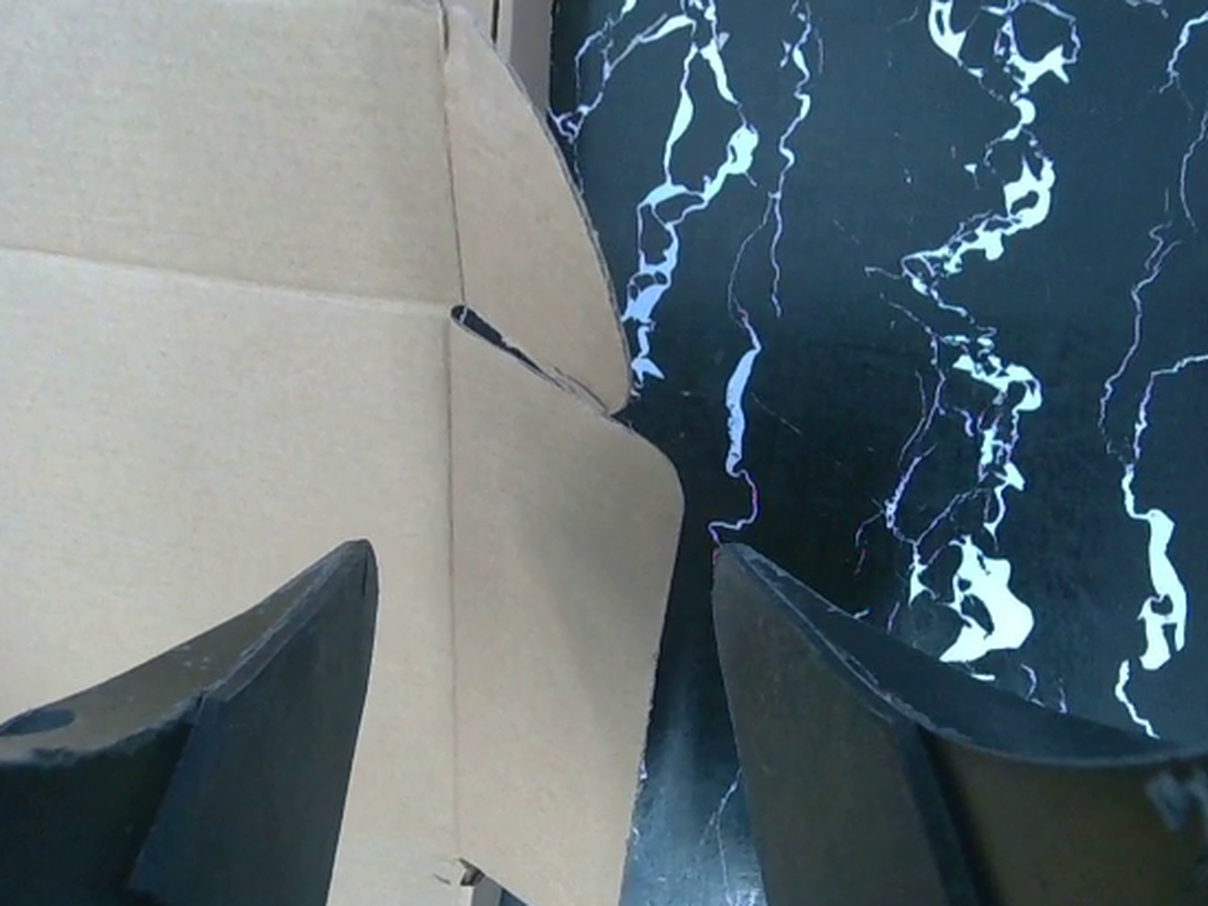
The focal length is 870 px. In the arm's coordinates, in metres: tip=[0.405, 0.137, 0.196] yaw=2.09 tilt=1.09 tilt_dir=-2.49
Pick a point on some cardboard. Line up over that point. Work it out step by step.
Cardboard: pixel (170, 227)
Spot straight below the gripper: (573, 567)
Gap right in the image ≈ -0.077 m
Gap up in the image ≈ 0.069 m
Image right, in the arm's axes = (cos(yaw), sin(yaw)) = (cos(2.09), sin(2.09)) = (-0.496, 0.868)
Image up, in the arm's axes = (-sin(yaw), cos(yaw)) = (-0.868, -0.496)
Move = gap right * image right + gap up * image up = -0.077 * (-0.496, 0.868) + 0.069 * (-0.868, -0.496) = (-0.022, -0.101) m
Target = tip + move = (0.405, 0.137) + (-0.022, -0.101) = (0.383, 0.036) m
Distance to move = sqrt((-0.022)^2 + (-0.101)^2) = 0.103 m
Lined up to begin with (within 0.02 m)? 0.103 >= 0.02, so no
